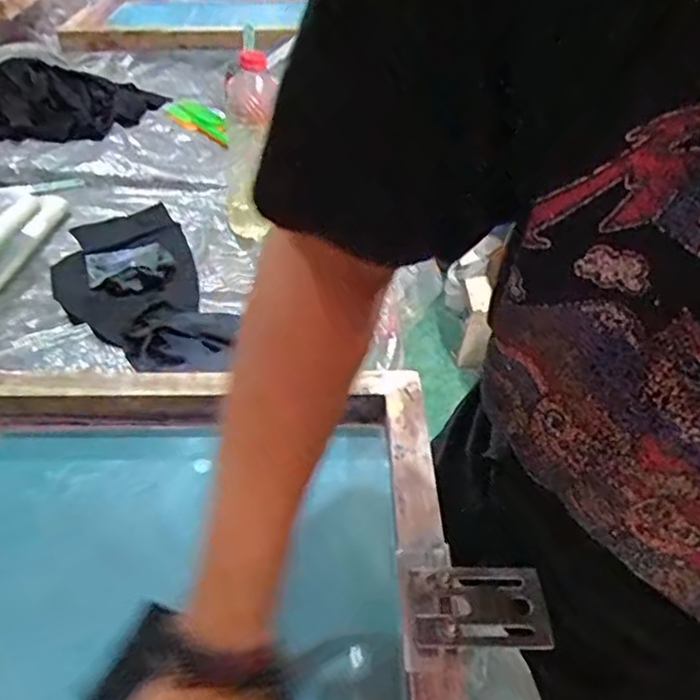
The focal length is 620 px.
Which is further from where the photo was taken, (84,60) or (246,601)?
(84,60)

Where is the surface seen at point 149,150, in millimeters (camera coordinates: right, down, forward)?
(-348, -345, 1076)

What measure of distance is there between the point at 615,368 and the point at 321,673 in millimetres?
275

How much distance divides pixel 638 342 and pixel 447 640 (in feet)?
0.719

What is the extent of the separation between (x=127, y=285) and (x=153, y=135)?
1.643 feet

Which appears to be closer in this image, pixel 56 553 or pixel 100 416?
pixel 56 553

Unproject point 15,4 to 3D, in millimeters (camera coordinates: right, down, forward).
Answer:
(-735, -757, 1363)

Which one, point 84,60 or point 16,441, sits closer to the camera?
point 16,441

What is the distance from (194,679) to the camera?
1.091 feet

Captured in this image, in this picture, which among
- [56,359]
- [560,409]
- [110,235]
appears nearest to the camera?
[560,409]

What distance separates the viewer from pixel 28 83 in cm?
109.4

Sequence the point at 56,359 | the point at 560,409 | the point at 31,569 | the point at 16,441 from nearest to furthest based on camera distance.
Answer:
the point at 560,409
the point at 31,569
the point at 16,441
the point at 56,359

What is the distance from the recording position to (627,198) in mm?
212

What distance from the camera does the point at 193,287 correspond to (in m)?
0.770

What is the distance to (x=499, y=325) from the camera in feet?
0.934

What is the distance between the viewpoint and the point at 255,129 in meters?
0.803

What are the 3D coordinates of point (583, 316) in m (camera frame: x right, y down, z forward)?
(0.090, -0.013, 0.250)

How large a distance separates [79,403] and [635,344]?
45.7 cm

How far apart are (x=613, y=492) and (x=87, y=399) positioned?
43.1 centimetres

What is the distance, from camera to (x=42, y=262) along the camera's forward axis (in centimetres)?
79.3

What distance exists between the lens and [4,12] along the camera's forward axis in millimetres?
1341

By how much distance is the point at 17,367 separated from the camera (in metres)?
0.634

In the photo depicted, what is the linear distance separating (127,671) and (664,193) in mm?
388
